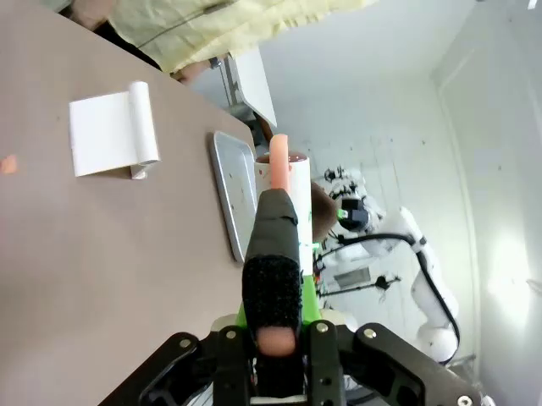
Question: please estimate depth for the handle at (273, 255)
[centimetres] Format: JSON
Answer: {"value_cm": 9.8}

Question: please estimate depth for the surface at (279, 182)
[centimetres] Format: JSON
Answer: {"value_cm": 17.6}

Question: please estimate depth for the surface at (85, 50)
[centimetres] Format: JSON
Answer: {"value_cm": 34.6}

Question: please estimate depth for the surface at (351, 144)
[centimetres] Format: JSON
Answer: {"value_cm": 386.0}

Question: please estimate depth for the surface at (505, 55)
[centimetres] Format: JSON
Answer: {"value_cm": 182.7}

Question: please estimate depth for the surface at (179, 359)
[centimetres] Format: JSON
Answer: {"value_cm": 9.2}

